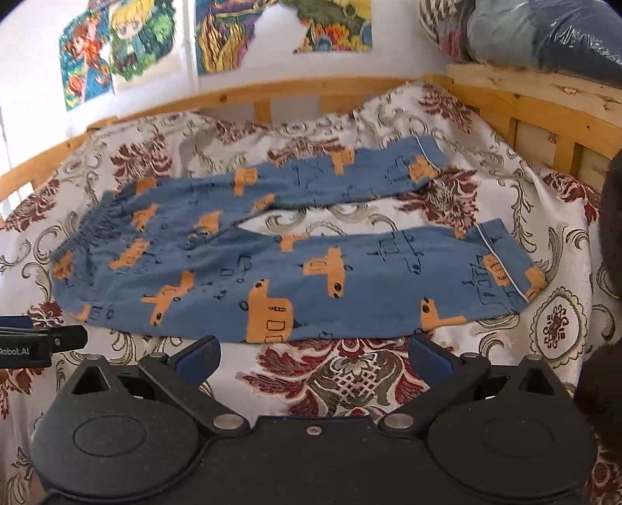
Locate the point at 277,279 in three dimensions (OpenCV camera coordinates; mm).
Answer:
(-37, 12, 287)

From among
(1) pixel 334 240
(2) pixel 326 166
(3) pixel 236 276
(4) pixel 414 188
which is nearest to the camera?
(3) pixel 236 276

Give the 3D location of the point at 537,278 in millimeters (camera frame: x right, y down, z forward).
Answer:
(219, 10, 227)

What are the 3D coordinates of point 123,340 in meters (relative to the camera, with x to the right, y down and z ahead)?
(-0.201, 0.076, 0.251)

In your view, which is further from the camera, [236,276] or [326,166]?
[326,166]

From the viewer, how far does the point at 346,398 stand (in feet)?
0.64

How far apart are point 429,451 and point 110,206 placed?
0.58 metres

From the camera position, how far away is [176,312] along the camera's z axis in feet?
0.86

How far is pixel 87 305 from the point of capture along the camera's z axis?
27.2cm

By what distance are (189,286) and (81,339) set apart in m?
0.16

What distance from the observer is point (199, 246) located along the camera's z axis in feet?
1.26

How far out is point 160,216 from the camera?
0.44 metres

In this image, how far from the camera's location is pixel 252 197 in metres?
0.49

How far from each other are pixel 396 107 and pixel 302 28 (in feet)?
1.34

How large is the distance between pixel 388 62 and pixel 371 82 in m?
0.12

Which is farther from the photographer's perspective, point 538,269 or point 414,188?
point 414,188

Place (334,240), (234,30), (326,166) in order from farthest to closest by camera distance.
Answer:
(234,30) → (326,166) → (334,240)

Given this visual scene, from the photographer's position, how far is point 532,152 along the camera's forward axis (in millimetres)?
433

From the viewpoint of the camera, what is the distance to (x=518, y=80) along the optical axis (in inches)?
16.00

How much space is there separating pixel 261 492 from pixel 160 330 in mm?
260

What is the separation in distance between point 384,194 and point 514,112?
1.197 ft

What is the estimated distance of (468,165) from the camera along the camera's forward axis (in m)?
0.42

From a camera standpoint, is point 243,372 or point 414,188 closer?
point 243,372
